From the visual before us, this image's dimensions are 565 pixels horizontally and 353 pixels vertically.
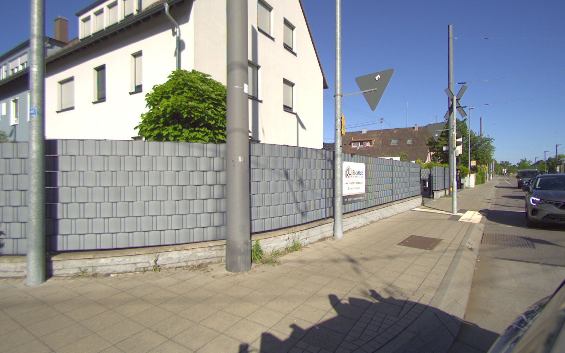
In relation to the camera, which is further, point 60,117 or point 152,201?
point 60,117

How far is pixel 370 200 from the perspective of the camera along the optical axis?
28.5 feet

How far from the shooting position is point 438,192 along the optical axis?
18265 mm

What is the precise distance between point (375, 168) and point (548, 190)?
494cm

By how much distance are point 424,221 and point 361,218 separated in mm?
2273

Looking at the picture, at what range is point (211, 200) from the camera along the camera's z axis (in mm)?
4495

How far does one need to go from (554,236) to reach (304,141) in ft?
33.3

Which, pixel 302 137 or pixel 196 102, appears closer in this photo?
pixel 196 102

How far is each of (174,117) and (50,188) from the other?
277cm

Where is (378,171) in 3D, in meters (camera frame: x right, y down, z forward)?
(2.92, -0.14, 9.30)

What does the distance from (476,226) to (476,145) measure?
132 ft

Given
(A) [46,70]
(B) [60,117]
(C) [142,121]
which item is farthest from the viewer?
(B) [60,117]

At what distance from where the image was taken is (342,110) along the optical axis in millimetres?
6513

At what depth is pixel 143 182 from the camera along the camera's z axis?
4100 millimetres

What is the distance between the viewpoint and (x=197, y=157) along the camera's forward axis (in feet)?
14.4

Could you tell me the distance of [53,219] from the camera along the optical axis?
12.7 feet

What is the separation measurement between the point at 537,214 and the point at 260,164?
859 centimetres

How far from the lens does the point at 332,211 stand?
6709mm

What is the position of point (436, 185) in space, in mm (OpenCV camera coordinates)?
(9182, 551, 18312)

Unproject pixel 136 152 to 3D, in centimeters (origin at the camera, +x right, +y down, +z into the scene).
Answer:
(-198, -31, 407)

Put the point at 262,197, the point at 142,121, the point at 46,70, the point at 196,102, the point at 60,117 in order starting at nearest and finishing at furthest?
the point at 46,70
the point at 262,197
the point at 196,102
the point at 142,121
the point at 60,117

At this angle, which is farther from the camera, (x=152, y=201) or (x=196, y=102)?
(x=196, y=102)

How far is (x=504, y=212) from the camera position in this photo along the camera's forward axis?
1251 cm
